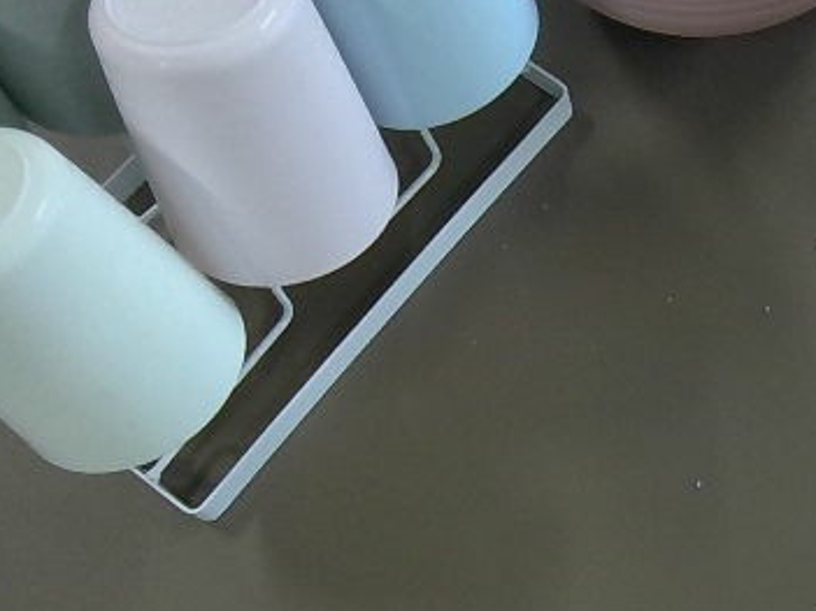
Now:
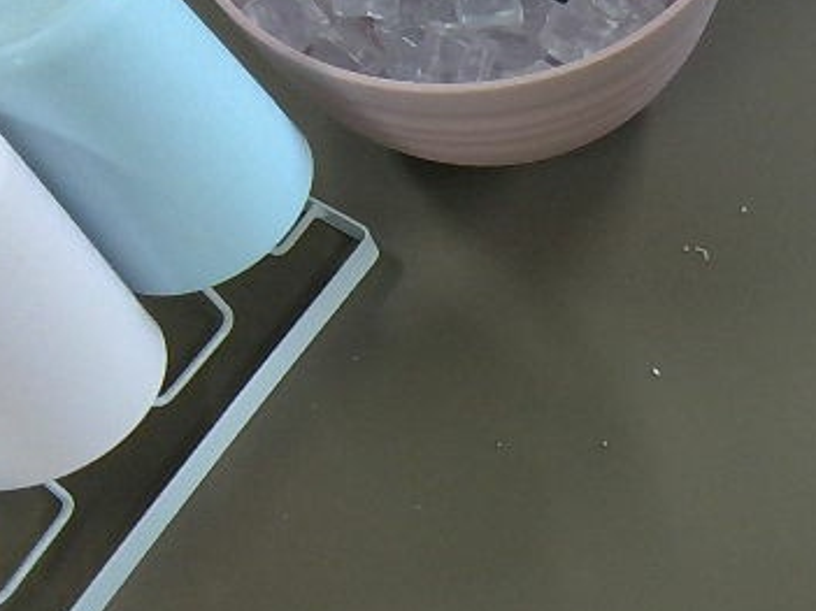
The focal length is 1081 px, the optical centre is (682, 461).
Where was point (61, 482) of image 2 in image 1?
[286, 289]
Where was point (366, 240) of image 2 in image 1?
[563, 98]
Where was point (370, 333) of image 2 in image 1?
[560, 185]
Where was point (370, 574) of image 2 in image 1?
[545, 404]
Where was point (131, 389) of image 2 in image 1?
[370, 209]
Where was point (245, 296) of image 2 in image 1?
[450, 140]
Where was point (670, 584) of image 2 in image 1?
[813, 443]
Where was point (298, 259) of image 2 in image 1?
[500, 110]
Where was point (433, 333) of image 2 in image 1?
[617, 191]
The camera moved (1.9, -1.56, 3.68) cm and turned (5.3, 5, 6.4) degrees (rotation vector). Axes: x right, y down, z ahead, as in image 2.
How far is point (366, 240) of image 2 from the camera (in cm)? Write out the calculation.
Match in image 1: (563, 98)
Lens distortion: small
Without the rotation = (563, 98) rotated by (-5.3, -5, -6.4) degrees = (437, 222)
Shift in x = 437 - 366 = 71 px
Pixels from centre = 437 - 682 = -245 px
Depth = (focal length · move right - pixels from centre · move ahead) / shift = (1081 · 1.9 - (-245) · 3.68) / 71 = (2053.9 - (-901.6)) / 71 = 2955.5 / 71 = 41.6 cm
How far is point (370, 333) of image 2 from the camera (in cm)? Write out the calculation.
Match in image 1: (560, 185)
Lens distortion: small
Without the rotation = (560, 185) rotated by (-5.3, -5, -6.4) degrees = (442, 306)
Shift in x = 442 - 370 = 72 px
Pixels from centre = 442 - 682 = -240 px
Depth = (focal length · move right - pixels from centre · move ahead) / shift = (1081 · 1.9 - (-240) · 3.68) / 72 = (2053.9 - (-883.2)) / 72 = 2937.1 / 72 = 40.8 cm
